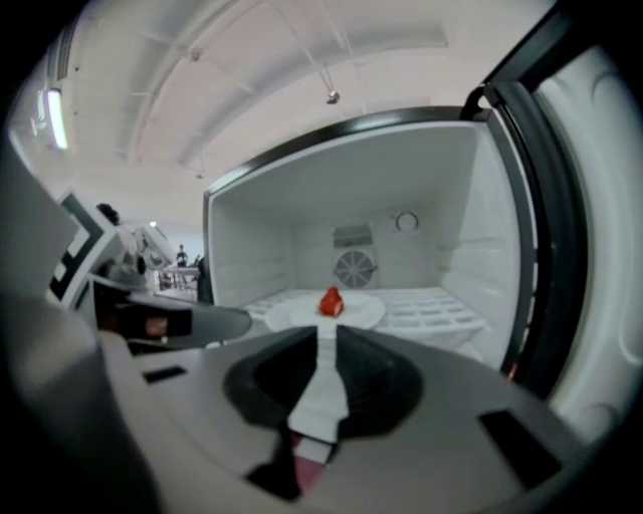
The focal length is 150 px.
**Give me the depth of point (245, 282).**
26.1 centimeters

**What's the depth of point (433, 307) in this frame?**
17.2 centimeters

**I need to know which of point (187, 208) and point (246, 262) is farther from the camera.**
point (187, 208)

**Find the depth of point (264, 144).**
251.7 centimeters

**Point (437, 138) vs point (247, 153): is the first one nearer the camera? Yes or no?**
yes

